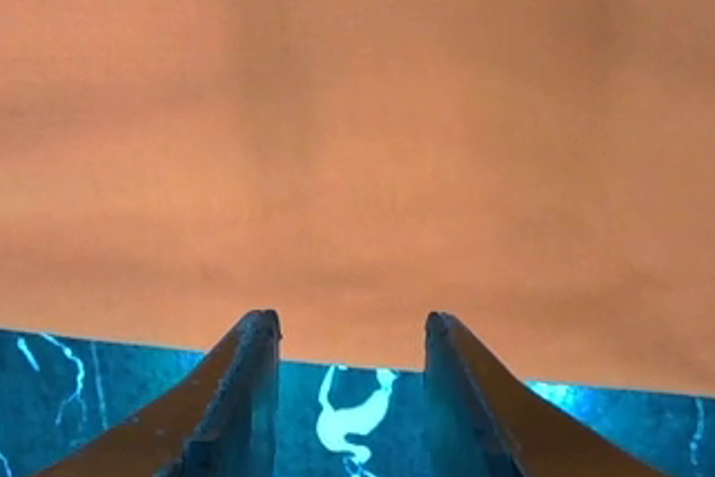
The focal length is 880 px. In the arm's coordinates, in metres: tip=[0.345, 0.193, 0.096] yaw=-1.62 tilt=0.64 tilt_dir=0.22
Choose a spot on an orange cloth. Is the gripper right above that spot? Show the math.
Orange cloth: pixel (593, 16)
Going straight down, the gripper lands at: (410, 213)
Gap right in the picture: about 0.044 m
Gap up in the picture: about 0.051 m
Picture right, in the arm's axes = (cos(yaw), sin(yaw)) = (cos(-1.62), sin(-1.62)) = (-0.049, -0.999)
Picture up, in the arm's axes = (-sin(yaw), cos(yaw)) = (0.999, -0.049)
Move = gap right * picture right + gap up * picture up = 0.044 * (-0.049, -0.999) + 0.051 * (0.999, -0.049) = (0.049, -0.046) m
New position = tip + move = (0.345, 0.193) + (0.049, -0.046) = (0.394, 0.147) m
Distance to move = sqrt(0.049^2 + (-0.046)^2) = 0.067 m
Lined up (within 0.02 m)? 0.067 >= 0.02, so no
